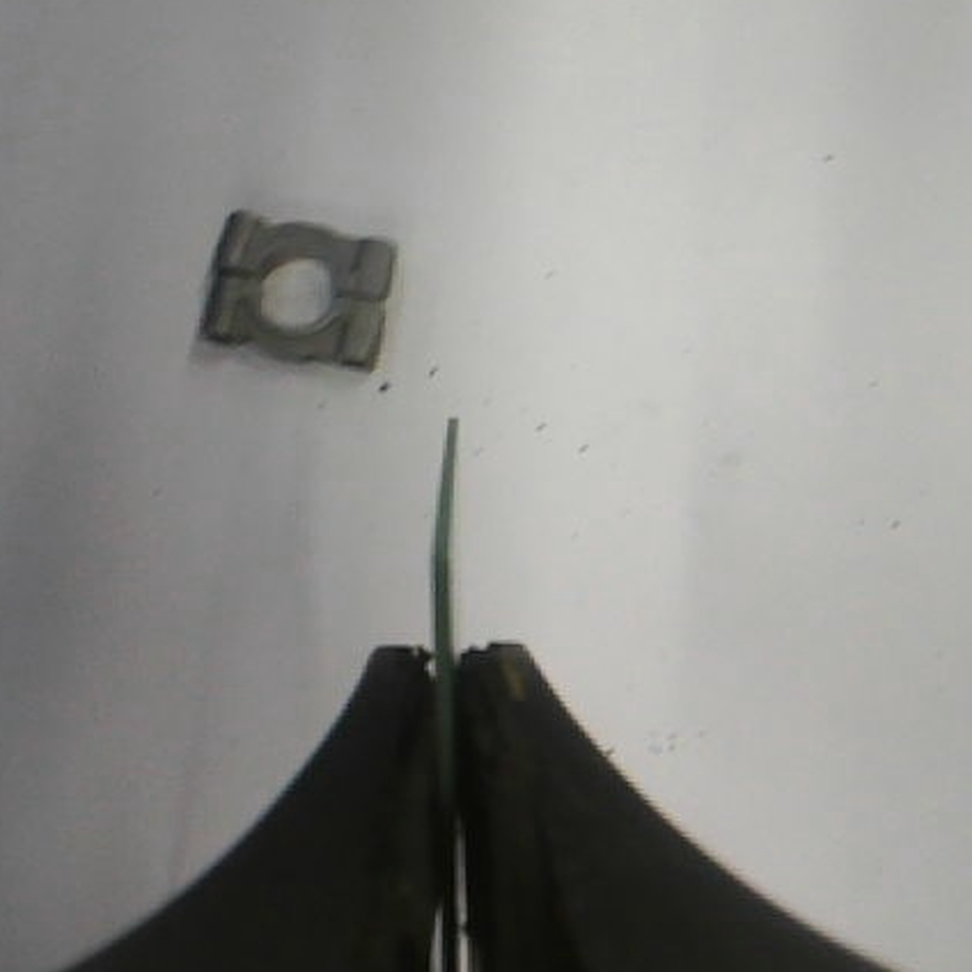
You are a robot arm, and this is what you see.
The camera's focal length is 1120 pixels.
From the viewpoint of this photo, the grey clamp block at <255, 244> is 13.1 inches away.
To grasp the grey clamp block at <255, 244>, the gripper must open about 2.0 inches.
